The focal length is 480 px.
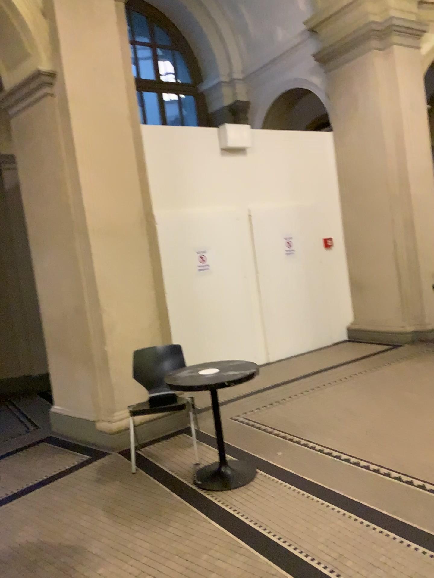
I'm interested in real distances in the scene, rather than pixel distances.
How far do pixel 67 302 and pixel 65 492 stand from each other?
65.0 inches

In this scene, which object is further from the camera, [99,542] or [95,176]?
[95,176]

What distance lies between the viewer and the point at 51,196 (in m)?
4.29

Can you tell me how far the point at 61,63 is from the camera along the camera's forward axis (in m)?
3.96

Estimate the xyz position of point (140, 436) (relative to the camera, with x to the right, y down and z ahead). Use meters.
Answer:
(-0.65, 1.31, 4.11)

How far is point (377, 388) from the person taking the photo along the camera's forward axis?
4.71 m

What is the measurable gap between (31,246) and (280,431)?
2820 mm

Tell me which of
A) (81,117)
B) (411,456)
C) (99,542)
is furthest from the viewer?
(81,117)

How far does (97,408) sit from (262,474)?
168cm

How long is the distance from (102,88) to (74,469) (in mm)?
3148

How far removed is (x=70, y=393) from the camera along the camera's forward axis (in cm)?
446

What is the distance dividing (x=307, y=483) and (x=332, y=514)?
383mm

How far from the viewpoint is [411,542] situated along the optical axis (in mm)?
2320

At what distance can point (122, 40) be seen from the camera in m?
4.25

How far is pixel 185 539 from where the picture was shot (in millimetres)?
2592

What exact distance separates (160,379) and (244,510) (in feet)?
4.51

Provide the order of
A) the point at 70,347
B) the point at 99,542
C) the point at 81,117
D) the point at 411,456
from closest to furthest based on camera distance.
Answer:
the point at 99,542 → the point at 411,456 → the point at 81,117 → the point at 70,347

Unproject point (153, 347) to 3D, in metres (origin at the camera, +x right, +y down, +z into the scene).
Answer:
(-0.54, 0.56, 4.14)

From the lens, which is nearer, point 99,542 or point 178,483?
point 99,542

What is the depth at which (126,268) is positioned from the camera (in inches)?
165

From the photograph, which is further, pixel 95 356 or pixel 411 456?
pixel 95 356

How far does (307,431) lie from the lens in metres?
3.86

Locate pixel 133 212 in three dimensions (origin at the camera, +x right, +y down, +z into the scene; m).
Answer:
(-0.73, -0.62, 4.26)
